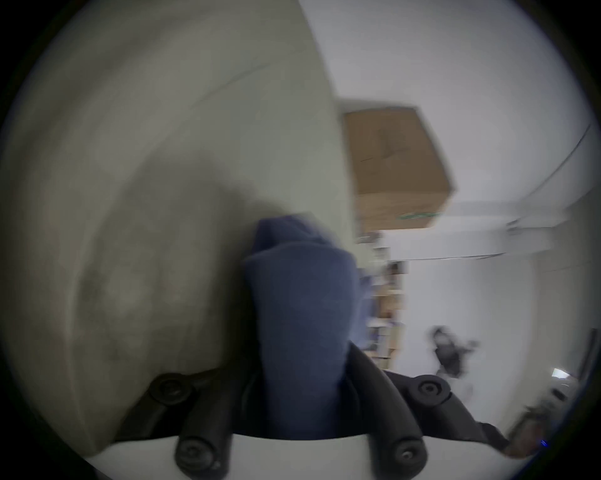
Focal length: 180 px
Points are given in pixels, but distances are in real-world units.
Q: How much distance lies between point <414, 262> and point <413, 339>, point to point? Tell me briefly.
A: I get 1.40 metres.
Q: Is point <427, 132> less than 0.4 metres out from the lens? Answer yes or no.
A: No
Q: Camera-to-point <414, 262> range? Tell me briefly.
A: 2.77 metres or so.
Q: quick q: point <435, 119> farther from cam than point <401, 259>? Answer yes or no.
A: No
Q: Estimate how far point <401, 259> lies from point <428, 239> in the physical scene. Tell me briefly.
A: The distance is about 0.65 metres.
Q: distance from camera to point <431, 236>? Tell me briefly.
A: I'd estimate 2.72 metres.
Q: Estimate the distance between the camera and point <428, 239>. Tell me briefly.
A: Maybe 2.74 metres.
